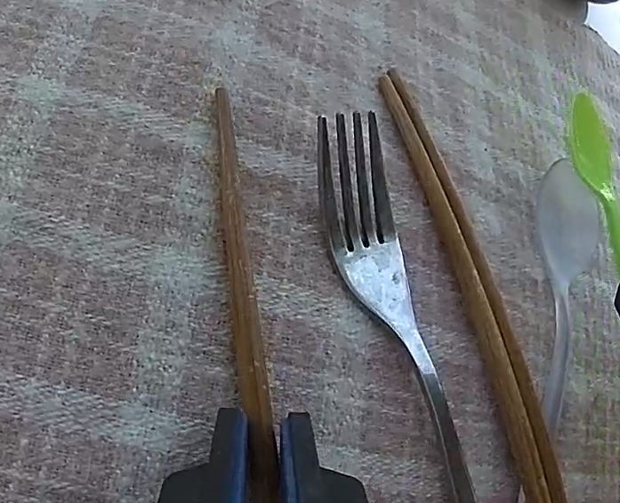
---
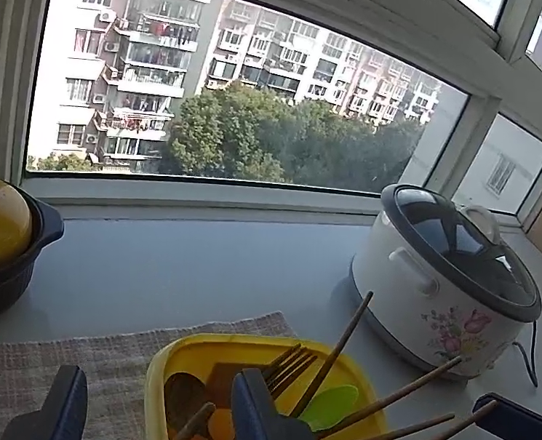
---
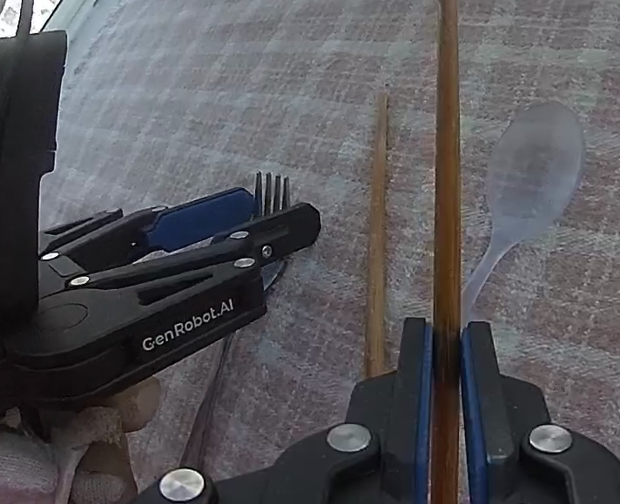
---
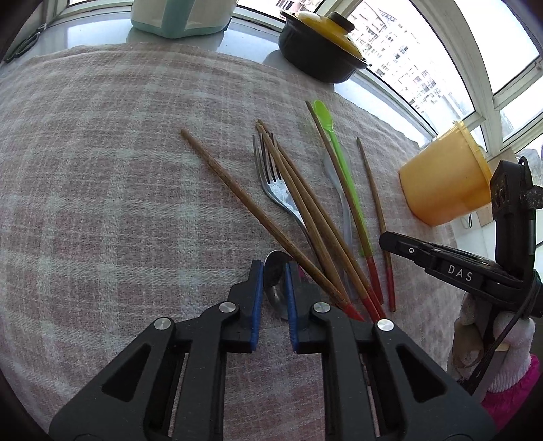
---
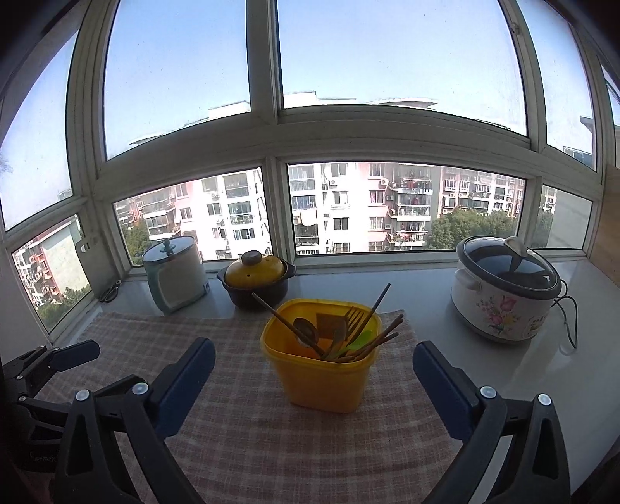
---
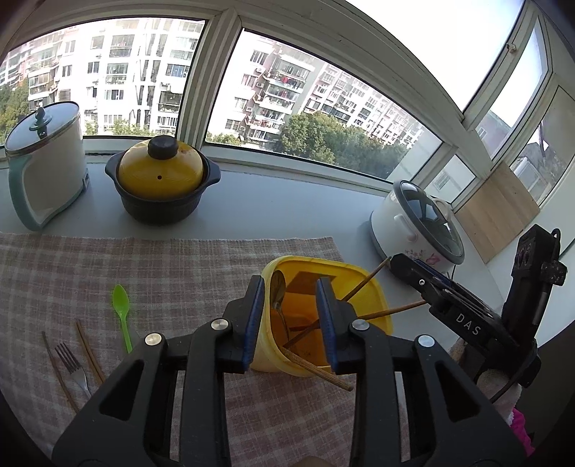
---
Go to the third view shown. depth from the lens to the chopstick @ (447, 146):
13.9 cm
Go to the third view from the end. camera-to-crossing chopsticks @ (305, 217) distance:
15.4 cm
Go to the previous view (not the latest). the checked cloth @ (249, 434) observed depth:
28.5 cm
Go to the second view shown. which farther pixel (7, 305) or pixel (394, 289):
pixel (394, 289)
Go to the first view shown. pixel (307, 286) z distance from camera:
14.6 cm
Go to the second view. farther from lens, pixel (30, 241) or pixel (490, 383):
pixel (490, 383)
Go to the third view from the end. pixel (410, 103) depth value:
60.3 cm
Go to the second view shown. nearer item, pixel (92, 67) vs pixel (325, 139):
pixel (92, 67)
